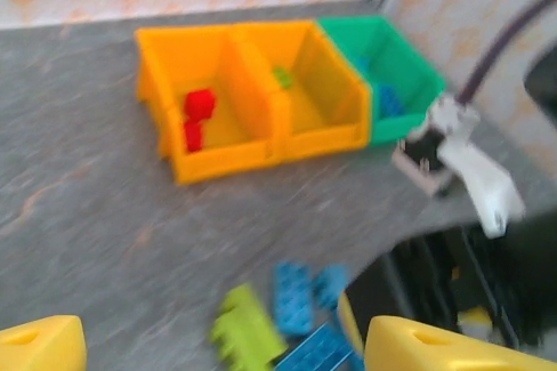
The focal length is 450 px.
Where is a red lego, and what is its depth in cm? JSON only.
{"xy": [200, 102], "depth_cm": 51.5}
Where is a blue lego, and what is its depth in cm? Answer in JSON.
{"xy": [307, 367], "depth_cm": 36.3}
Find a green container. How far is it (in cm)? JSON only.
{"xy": [382, 56], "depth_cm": 63.9}
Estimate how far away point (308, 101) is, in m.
0.61
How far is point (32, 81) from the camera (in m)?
0.53
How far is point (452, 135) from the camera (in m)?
0.25
